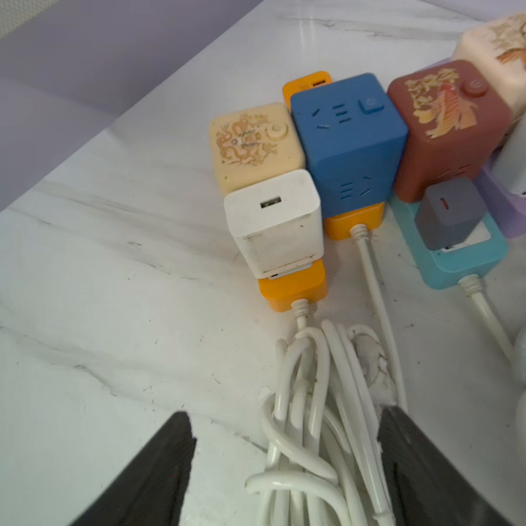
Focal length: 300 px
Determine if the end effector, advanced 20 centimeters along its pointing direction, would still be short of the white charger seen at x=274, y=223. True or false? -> false
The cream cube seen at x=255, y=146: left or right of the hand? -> left
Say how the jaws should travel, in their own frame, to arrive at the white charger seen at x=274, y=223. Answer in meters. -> 0.007 meters to the left / 0.033 meters up / 0.088 meters forward
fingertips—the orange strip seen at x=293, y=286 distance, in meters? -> 0.117 meters
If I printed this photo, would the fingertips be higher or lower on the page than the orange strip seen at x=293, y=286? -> lower
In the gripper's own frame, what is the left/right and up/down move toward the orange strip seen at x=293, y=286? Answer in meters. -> 0.004 meters to the right / 0.021 meters down
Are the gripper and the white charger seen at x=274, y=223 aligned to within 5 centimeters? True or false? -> true
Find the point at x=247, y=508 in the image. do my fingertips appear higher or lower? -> higher
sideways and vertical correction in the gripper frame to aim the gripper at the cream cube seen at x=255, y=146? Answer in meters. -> 0.020 meters to the left / 0.064 meters up
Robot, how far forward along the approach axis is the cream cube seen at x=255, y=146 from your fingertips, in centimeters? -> 12.9 centimeters
